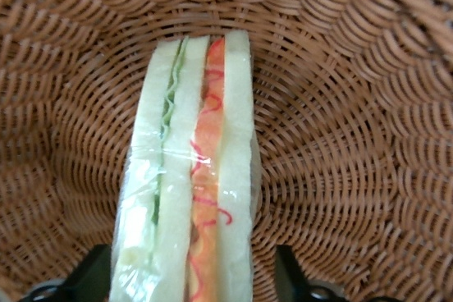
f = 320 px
### Work out where to send the fingers, relative to themselves, to reach the reddish-brown wicker basket at (349,114). Use cm. No need to be exact.
8 right / 7 up / 2 forward

### Along the gripper frame's vertical axis, how far is the sandwich at (191,196) from where the gripper points? Use cm. No need to be exact.
4 up

